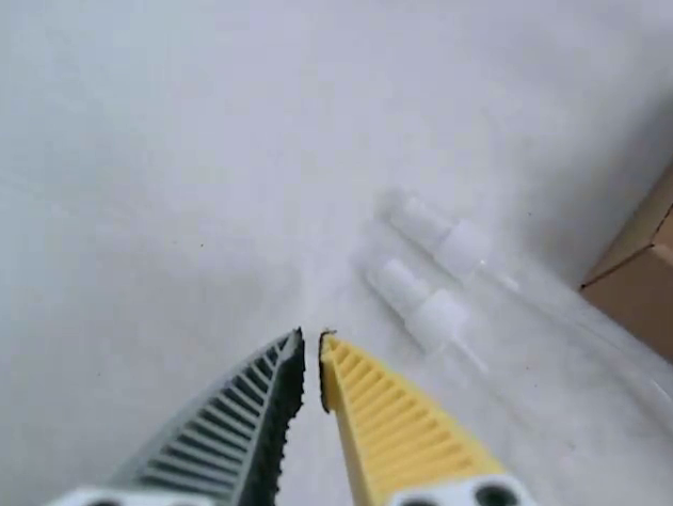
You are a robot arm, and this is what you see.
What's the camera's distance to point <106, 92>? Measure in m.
0.206
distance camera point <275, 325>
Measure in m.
0.183
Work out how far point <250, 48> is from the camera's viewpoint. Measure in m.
0.216
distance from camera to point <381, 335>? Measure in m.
0.183
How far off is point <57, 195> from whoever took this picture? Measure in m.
0.192
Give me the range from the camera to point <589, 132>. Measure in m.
0.213
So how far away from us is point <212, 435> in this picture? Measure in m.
0.092
